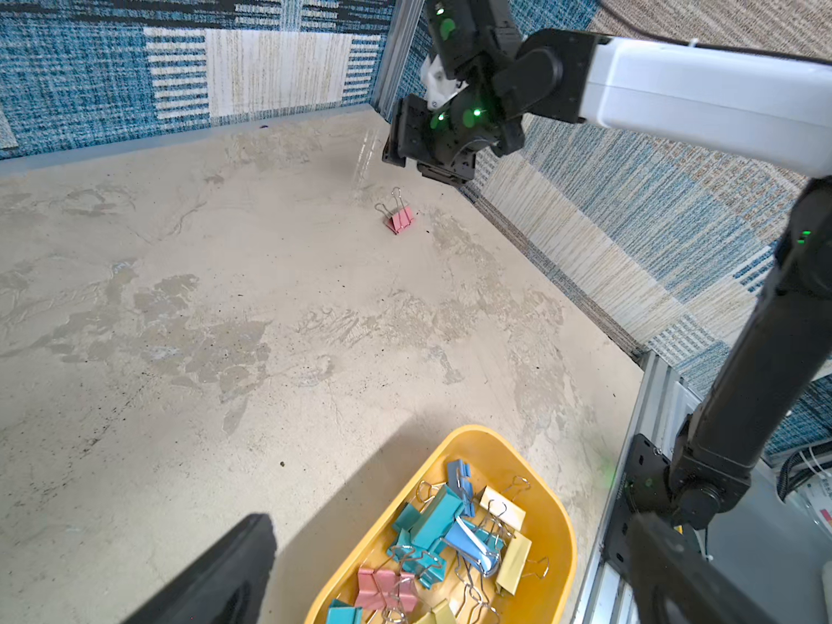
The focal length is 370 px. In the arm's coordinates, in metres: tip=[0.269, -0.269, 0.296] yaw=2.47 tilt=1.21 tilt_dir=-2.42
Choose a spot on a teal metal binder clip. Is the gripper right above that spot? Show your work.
Teal metal binder clip: at (344, 616)
Spot straight below the gripper: (319, 608)
Error right in the image ~ 0.023 m
Error up in the image ~ -0.002 m
Image right, in the arm's axes = (cos(yaw), sin(yaw)) = (cos(2.47), sin(2.47)) = (-0.783, 0.622)
Image up, in the arm's axes = (-sin(yaw), cos(yaw)) = (-0.622, -0.783)
Move = error right * image right + error up * image up = 0.023 * (-0.783, 0.622) + (-0.002) * (-0.622, -0.783) = (-0.017, 0.016) m
Goal = tip + move = (0.269, -0.269) + (-0.017, 0.016) = (0.252, -0.253) m
Length of the move = sqrt((-0.017)**2 + 0.016**2) = 0.023 m
Lined up (within 0.02 m)? 0.023 >= 0.02, so no
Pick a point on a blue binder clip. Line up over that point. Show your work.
Blue binder clip: at (458, 473)
Spot straight below the gripper: (319, 608)
Error right in the image ~ 0.121 m
Error up in the image ~ 0.113 m
Image right, in the arm's axes = (cos(yaw), sin(yaw)) = (cos(2.47), sin(2.47)) = (-0.783, 0.622)
Image up, in the arm's axes = (-sin(yaw), cos(yaw)) = (-0.622, -0.783)
Move = error right * image right + error up * image up = 0.121 * (-0.783, 0.622) + 0.113 * (-0.622, -0.783) = (-0.165, -0.013) m
Goal = tip + move = (0.269, -0.269) + (-0.165, -0.013) = (0.104, -0.282) m
Length of the move = sqrt((-0.165)**2 + (-0.013)**2) = 0.166 m
Lined up already (within 0.02 m)? 0.166 >= 0.02, so no
